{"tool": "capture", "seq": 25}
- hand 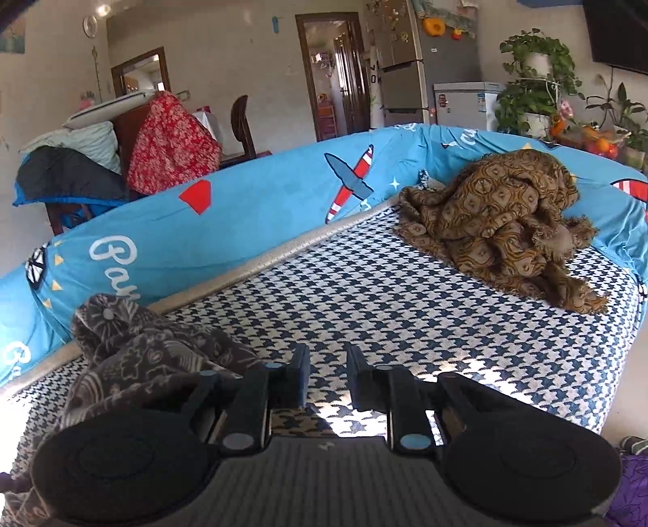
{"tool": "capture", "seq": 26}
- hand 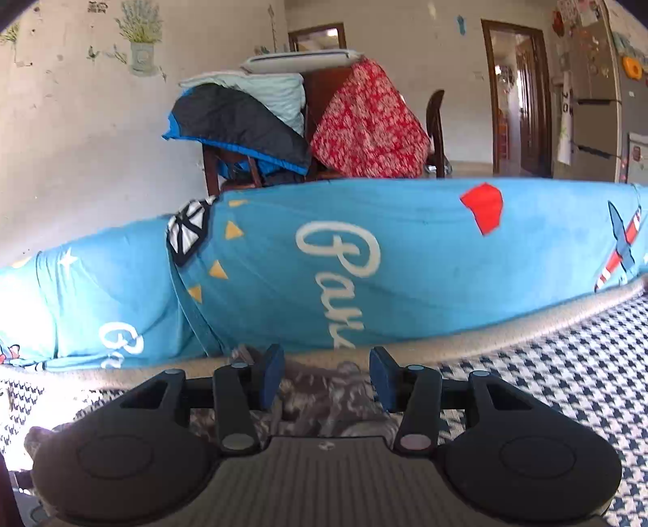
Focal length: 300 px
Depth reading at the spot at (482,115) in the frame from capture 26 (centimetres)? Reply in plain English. 287.8 cm or so.
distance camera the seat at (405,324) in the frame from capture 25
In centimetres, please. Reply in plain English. It's 35.1 cm away.
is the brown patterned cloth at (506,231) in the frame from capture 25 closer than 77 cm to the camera Yep
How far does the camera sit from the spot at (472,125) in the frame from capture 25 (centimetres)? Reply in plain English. About 143.3 cm.
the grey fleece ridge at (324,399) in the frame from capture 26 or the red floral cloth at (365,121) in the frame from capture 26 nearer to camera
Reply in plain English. The grey fleece ridge is in front.
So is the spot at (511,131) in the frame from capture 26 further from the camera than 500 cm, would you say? Nope
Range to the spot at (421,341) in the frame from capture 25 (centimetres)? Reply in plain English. Maybe 32.5 cm.
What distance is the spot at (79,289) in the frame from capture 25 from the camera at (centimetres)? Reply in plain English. Close to 37.9 cm.
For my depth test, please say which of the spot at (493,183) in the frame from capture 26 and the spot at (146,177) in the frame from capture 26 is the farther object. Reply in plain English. I'd go with the spot at (146,177) in the frame from capture 26.
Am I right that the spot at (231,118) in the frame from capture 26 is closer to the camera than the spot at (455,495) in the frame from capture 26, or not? Nope
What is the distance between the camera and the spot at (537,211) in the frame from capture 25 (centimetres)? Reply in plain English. The depth is 37.0 cm.
